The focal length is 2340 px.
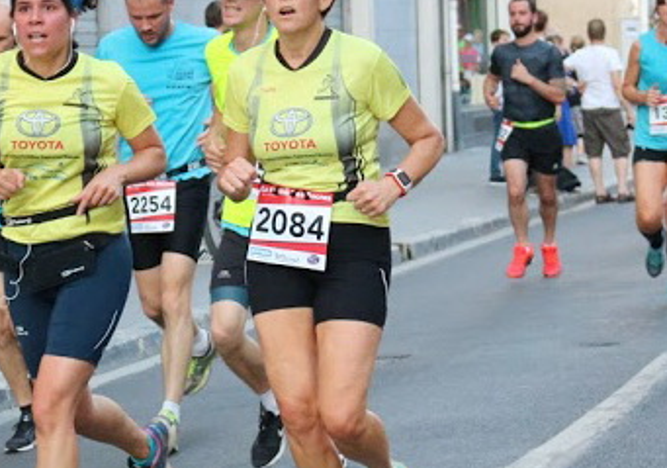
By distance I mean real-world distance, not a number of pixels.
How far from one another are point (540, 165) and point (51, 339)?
9.48 metres

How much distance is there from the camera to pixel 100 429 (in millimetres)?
7034

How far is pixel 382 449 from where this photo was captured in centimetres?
647

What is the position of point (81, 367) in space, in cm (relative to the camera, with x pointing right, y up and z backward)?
(-71, -37, -653)

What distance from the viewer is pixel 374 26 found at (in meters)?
29.6

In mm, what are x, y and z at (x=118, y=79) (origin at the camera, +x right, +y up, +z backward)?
(-625, 449, -6793)

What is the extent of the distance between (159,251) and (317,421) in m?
2.95

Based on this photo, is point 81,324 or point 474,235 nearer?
point 81,324

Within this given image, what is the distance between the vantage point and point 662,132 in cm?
1342

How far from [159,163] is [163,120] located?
2276mm

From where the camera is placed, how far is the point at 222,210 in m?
9.13

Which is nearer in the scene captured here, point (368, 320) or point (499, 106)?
point (368, 320)

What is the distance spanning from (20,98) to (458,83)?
26967 mm

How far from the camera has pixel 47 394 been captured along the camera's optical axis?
6.44 metres

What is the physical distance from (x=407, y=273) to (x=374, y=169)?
414 inches

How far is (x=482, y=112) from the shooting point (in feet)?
113

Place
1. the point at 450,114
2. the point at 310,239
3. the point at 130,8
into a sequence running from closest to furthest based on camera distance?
the point at 310,239
the point at 130,8
the point at 450,114

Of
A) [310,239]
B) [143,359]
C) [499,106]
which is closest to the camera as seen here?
[310,239]

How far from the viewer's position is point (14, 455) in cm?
933

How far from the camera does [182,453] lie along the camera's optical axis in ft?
29.6

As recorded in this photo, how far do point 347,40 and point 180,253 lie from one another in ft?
9.47

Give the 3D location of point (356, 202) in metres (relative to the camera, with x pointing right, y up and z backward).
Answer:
(0.06, 0.08, -6.18)
